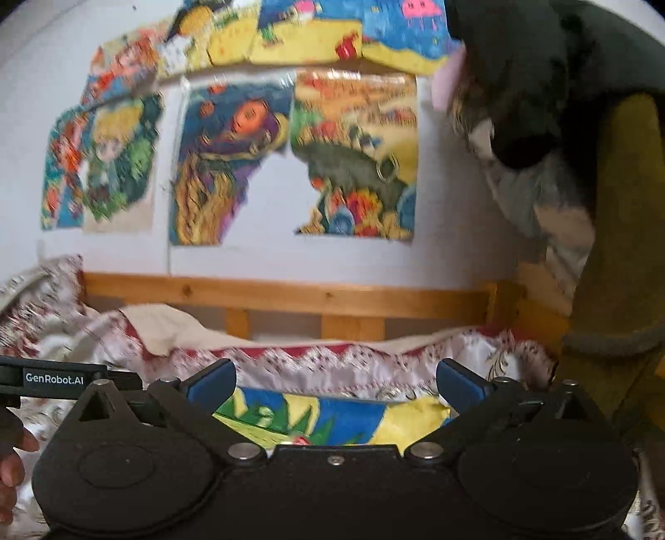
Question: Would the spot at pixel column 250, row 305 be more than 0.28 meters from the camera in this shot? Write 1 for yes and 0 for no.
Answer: 1

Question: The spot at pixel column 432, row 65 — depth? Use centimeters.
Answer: approximately 53.0 centimeters

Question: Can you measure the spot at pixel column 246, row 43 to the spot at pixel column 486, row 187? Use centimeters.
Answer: approximately 61.8 centimeters

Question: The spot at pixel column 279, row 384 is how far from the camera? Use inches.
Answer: approximately 18.7 inches

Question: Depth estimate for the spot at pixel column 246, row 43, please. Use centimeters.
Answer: approximately 51.9 centimeters

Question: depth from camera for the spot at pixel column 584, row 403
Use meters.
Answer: approximately 0.063 meters

